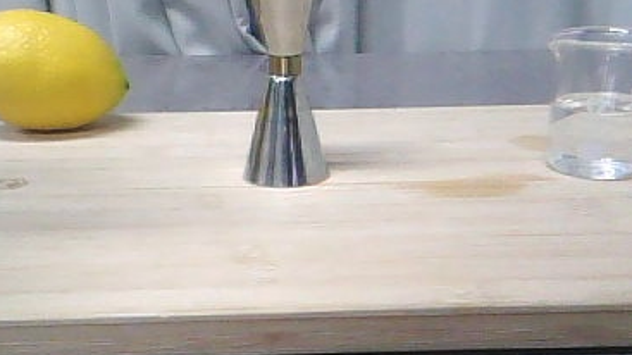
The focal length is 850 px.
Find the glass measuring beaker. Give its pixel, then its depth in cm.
(598, 131), 37.3 cm
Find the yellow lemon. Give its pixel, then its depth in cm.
(37, 69), 43.7 cm
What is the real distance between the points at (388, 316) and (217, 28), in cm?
61.4
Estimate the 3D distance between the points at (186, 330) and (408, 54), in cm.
65.1
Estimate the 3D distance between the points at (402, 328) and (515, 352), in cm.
3.8
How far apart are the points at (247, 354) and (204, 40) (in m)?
0.62
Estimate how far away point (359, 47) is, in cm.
81.8
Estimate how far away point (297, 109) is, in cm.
38.2
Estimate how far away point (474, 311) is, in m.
0.27
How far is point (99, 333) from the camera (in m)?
0.27
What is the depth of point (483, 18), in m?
0.82
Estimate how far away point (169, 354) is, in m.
0.27
